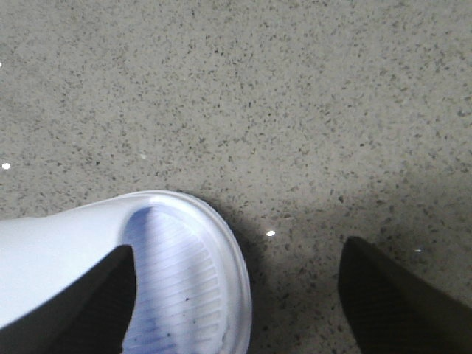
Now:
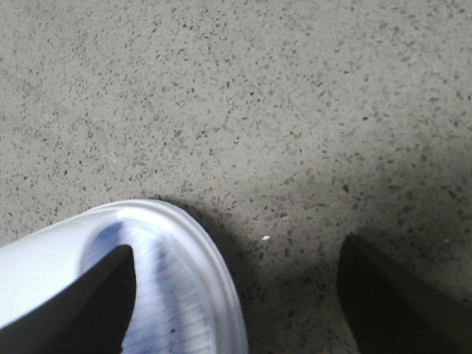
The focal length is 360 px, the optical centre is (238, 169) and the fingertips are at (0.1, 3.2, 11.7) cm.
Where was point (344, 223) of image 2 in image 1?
[337, 226]
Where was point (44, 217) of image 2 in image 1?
[74, 200]
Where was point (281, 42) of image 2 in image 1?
[298, 75]
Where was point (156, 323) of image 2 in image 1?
[172, 293]
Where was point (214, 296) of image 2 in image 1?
[229, 272]
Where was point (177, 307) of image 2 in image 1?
[193, 280]
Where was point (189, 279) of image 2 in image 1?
[207, 256]
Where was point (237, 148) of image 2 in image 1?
[252, 158]
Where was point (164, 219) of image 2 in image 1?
[190, 207]
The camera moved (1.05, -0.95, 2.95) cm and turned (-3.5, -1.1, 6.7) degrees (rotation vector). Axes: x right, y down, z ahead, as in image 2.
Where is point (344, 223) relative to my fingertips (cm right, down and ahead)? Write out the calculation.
Same point in image 1: (337, 226)
Lens distortion: small
Without the rotation = (337, 226) rotated by (3.5, 1.1, -6.7) degrees = (348, 192)
Disparity in y = 192 - 223 = -31 px
Pixels from centre = 192 - 169 = 23 px
Depth = (focal length × move down - pixels from centre × move ahead) / disparity = (360 × (-0.95) - 23 × 2.95) / (-31) = (-342 - 67.85) / (-31) = -409.85 / (-31) = 13.2 cm
Right of the camera = (x - centre x) × depth / focal length = (344 - 238) × 13.2 / 360 = 3.9 cm
Down from the camera = (y - centre y) × depth / focal length = (223 - 169) × 13.2 / 360 = 2.0 cm
From the fingertips = (right, down, depth) - fingertips = (3.9, 2.0, 13.2) - (0.1, 3.2, 11.7) = (3.8, -1.2, 1.5) cm
Between the fingers? no
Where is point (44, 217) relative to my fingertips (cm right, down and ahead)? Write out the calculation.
Same point in image 1: (74, 200)
Lens distortion: small
Without the rotation = (74, 200) rotated by (3.5, 1.1, -6.7) degrees = (86, 196)
Disparity in x = 86 - 44 = 42 px
Pixels from centre = 86 - 238 = -152 px
Depth = (focal length × move right - pixels from centre × move ahead) / disparity = (360 × 1.05 - (-152) × 2.95) / 42 = (378 - (-448.4)) / 42 = 826.4 / 42 = 19.7 cm
Right of the camera = (x - centre x) × depth / focal length = (44 - 238) × 19.7 / 360 = -10.6 cm
Down from the camera = (y - centre y) × depth / focal length = (217 - 169) × 19.7 / 360 = 2.6 cm
From the fingertips = (right, down, depth) - fingertips = (-10.6, 2.6, 19.7) - (0.1, 3.2, 11.7) = (-10.7, -0.6, 8.0) cm
Between the fingers? no
